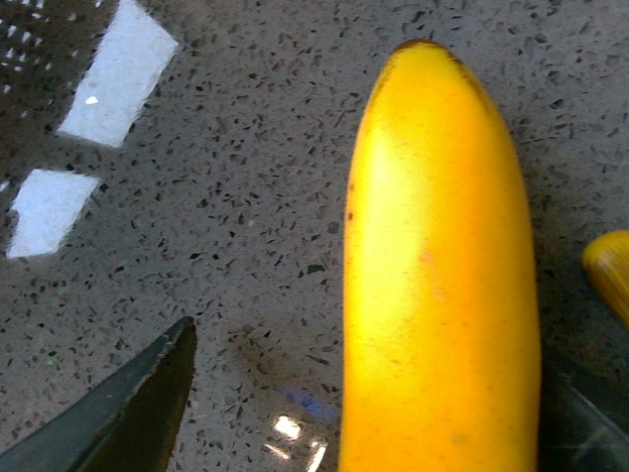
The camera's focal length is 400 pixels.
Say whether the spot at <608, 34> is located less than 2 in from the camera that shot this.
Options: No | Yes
No
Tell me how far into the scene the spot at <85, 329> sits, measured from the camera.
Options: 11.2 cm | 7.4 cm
11.2 cm
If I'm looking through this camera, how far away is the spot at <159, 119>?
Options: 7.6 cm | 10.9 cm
10.9 cm
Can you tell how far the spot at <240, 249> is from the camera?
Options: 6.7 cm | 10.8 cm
10.8 cm
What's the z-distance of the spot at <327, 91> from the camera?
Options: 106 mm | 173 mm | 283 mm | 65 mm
106 mm
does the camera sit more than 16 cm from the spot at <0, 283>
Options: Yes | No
No
